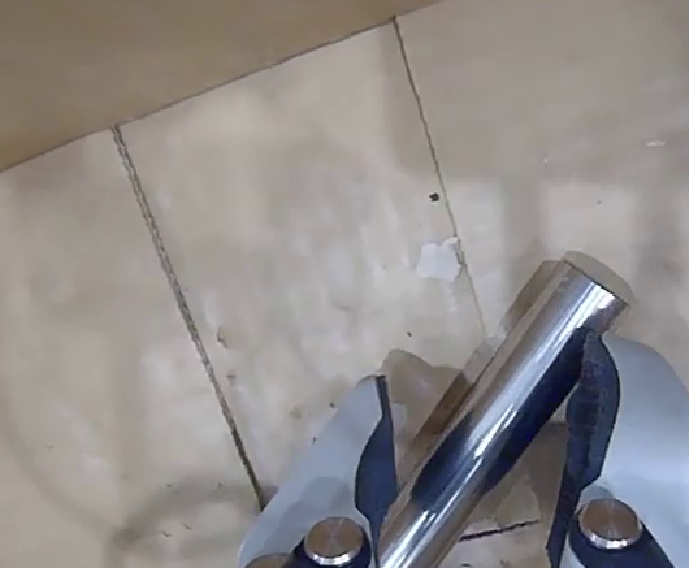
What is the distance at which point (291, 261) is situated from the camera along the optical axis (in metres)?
0.439

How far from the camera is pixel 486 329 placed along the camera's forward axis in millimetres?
410

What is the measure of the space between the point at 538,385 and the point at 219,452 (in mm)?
246

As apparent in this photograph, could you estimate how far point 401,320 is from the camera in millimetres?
424

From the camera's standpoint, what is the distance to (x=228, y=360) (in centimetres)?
46.0

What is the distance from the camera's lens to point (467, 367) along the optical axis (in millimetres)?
416

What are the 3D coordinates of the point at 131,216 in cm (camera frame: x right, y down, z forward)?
(-14.0, -4.2, 46.5)

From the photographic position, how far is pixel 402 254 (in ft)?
1.375

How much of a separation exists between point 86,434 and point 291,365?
0.549 feet

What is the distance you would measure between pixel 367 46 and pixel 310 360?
0.672 feet

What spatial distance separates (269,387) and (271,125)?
17.4 cm

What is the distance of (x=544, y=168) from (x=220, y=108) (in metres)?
0.208

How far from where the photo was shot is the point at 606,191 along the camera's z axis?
1.248 ft

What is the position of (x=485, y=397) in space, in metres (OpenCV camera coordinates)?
(0.077, 0.066, 0.357)

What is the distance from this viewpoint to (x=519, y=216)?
0.397m

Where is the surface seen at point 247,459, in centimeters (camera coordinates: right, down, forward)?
(-7.3, 12.8, 46.6)

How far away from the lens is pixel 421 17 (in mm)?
400
